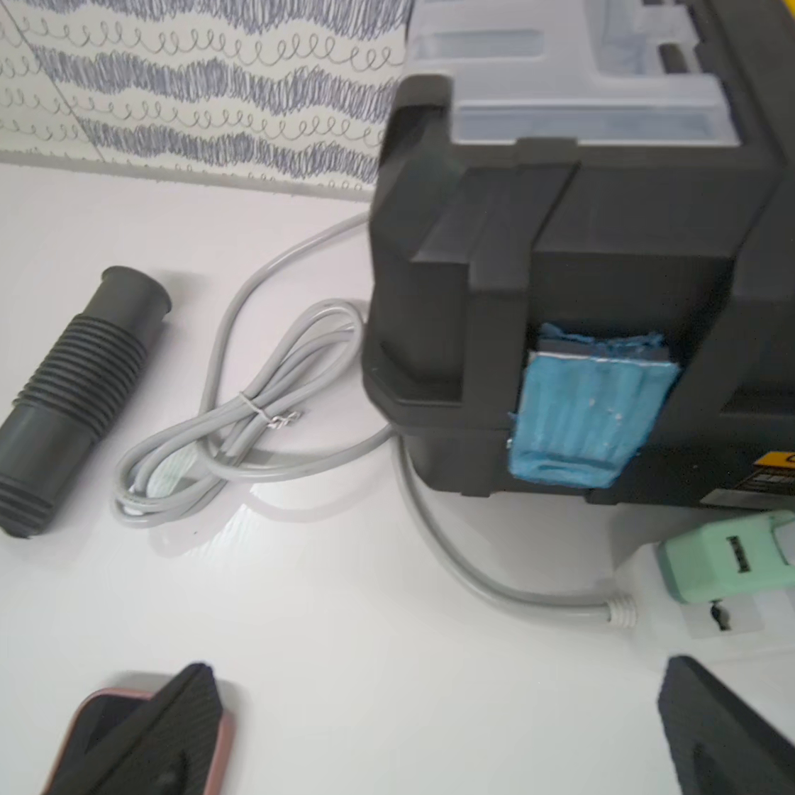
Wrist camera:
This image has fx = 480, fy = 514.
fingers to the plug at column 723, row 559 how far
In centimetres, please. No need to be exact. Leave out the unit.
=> 15
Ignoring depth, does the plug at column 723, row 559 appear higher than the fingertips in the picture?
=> yes
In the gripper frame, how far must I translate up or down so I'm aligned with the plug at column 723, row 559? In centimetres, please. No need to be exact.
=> 5 down
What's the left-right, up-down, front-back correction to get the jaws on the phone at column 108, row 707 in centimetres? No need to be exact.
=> 15 left; 12 down; 8 forward
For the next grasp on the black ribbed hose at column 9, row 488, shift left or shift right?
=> left
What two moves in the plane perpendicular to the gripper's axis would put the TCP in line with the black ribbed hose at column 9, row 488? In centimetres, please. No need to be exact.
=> 23 left; 6 down
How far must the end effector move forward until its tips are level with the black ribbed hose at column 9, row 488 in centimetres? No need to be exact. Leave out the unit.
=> 14
